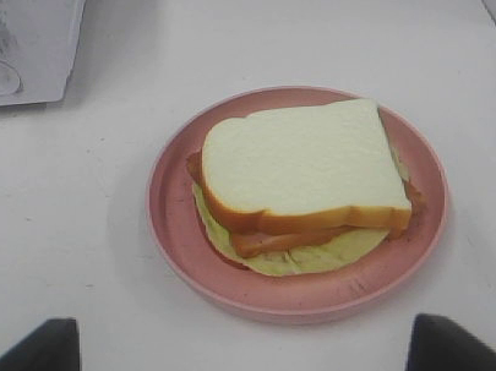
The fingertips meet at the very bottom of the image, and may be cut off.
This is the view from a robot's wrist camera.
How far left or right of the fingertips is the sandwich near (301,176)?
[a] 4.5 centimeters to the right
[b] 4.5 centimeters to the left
a
